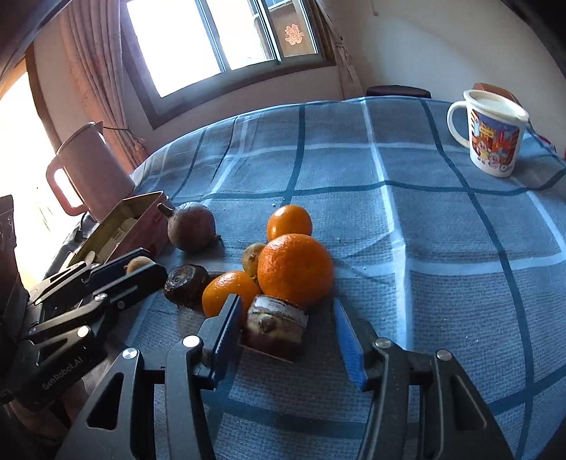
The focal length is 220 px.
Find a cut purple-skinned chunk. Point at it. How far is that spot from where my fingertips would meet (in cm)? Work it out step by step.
Where the fingertips would meet: at (287, 303), depth ≈ 12.9 cm
Cut purple-skinned chunk: at (276, 327), depth ≈ 9.9 cm
Forward = object depth − fingertip depth = 9.9 − 12.9 = -3.0 cm
Right of the fingertips ≈ -0.6 cm
Down from the fingertips ≈ 0.4 cm
Total distance = √(forward² + right² + down²) = √((-3.0)² + (-0.6)² + 0.4²) = 3.1 cm
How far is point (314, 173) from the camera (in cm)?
24.9
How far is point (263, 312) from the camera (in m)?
0.104
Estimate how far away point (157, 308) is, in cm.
16.3
